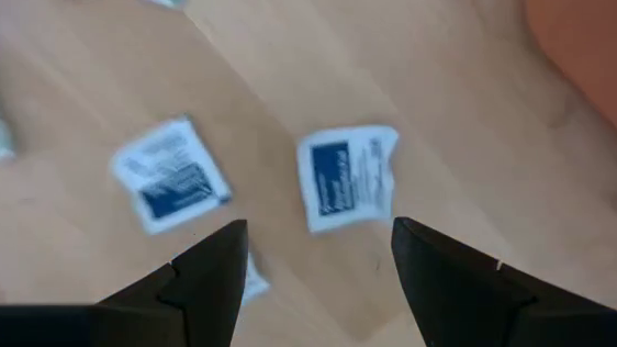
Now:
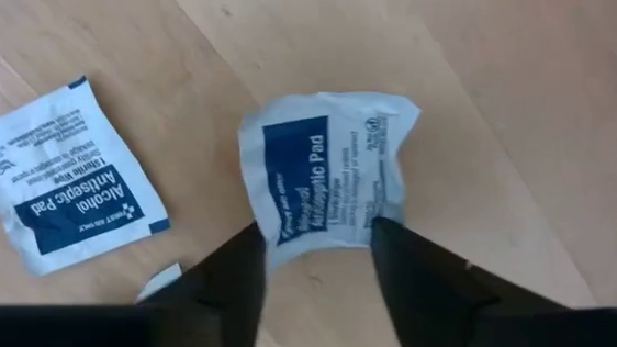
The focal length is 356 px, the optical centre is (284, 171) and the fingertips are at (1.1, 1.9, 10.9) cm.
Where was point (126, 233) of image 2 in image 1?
[204, 205]
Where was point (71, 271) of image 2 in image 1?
[169, 231]
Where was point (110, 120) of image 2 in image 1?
[200, 137]
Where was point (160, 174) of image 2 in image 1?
[225, 167]
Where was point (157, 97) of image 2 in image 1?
[224, 124]
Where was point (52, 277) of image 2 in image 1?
[157, 235]
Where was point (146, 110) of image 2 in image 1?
[217, 131]
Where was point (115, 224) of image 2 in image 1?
[198, 200]
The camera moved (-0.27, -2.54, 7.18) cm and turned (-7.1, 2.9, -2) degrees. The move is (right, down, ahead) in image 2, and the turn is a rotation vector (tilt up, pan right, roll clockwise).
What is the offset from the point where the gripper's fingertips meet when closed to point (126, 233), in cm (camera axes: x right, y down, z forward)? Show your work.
Same point in image 1: (204, 205)
Lens distortion: small
Without the rotation = (204, 205) rotated by (7.1, -2.9, 2) degrees = (185, 158)
Shift in y = 158 - 233 = -75 px
Pixels from centre = 158 - 171 = -13 px
Depth = (focal length · move down - pixels from centre · move ahead) / shift = (356 · (-2.54) - (-13) · 7.18) / (-75) = (-904.24 - (-93.34)) / (-75) = -810.9 / (-75) = 10.8 cm
Right of the camera = (x - centre x) · depth / focal length = (126 - 284) · 10.8 / 356 = -4.8 cm
Down from the camera = (y - centre y) · depth / focal length = (233 - 171) · 10.8 / 356 = 1.9 cm
Offset = (right, down, depth) - fingertips = (-4.8, 1.9, 10.8) - (1.1, 1.9, 10.9) = (-5.9, 0.0, -0.1) cm
Between the fingers? no
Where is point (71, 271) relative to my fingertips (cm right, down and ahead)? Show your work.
Same point in image 1: (169, 231)
Lens distortion: small
Without the rotation = (169, 231) rotated by (7.1, -2.9, 2) degrees = (149, 183)
Shift in y = 183 - 271 = -88 px
Pixels from centre = 183 - 171 = 12 px
Depth = (focal length · move down - pixels from centre · move ahead) / shift = (356 · (-2.54) - 12 · 7.18) / (-88) = (-904.24 - 86.16) / (-88) = -990.4 / (-88) = 11.3 cm
Right of the camera = (x - centre x) · depth / focal length = (71 - 284) · 11.3 / 356 = -6.8 cm
Down from the camera = (y - centre y) · depth / focal length = (271 - 171) · 11.3 / 356 = 3.2 cm
Offset = (right, down, depth) - fingertips = (-6.8, 3.2, 11.3) - (1.1, 1.9, 10.9) = (-7.9, 1.3, 0.4) cm
Between the fingers? no
